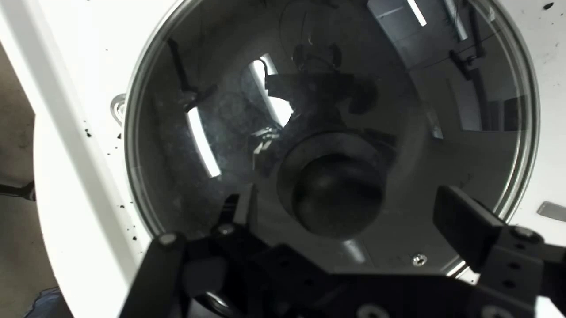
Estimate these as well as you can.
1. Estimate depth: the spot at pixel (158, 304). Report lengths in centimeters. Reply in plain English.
From the viewpoint of this photo, the spot at pixel (158, 304) is 8.2 cm away.
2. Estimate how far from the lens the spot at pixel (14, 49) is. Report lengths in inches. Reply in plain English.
Along the camera's viewing axis, the spot at pixel (14, 49) is 10.7 in out.
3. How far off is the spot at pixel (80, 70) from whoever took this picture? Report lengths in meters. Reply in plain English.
The estimated depth of the spot at pixel (80, 70) from the camera is 0.292 m.
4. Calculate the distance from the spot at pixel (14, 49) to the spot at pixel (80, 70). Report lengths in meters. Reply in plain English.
The estimated distance from the spot at pixel (80, 70) to the spot at pixel (14, 49) is 0.048 m.
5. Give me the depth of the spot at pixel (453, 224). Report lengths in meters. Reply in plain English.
In this image, the depth of the spot at pixel (453, 224) is roughly 0.145 m.
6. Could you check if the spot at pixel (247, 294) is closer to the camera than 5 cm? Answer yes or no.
no
